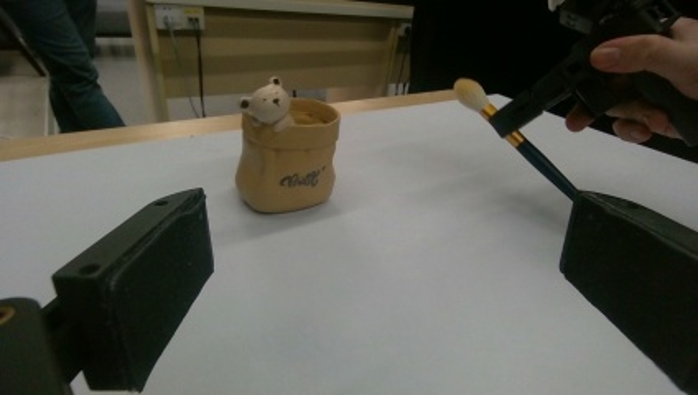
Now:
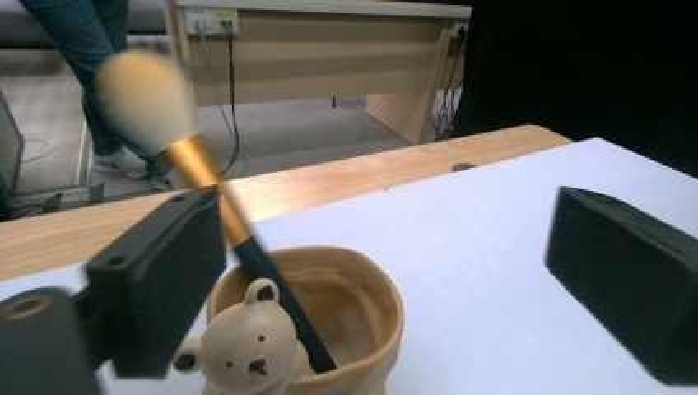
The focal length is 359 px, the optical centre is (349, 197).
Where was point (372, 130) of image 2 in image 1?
hidden
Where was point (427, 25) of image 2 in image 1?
[376, 25]
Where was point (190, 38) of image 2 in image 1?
[159, 33]
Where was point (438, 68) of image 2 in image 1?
[389, 63]
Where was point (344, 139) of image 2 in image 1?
hidden
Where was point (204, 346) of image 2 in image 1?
[253, 98]
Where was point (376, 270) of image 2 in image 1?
[326, 105]
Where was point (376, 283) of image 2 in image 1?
[326, 112]
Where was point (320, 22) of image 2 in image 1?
[280, 20]
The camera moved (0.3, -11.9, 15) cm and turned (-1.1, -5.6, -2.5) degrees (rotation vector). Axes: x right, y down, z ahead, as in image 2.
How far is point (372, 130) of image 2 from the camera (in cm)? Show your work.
In image 1: hidden, so can't triangulate
Depth by eye ≈ 214.3 cm
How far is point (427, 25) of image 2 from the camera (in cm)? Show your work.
In image 1: (376, 25)
Lens distortion: small
Corrected for the turn = (376, 25) rotated by (1.1, 5.6, 2.5) degrees = (420, 16)
Shift in y = 16 − 25 = -9 px, too small to triangulate
Depth by eye ≈ 164.2 cm
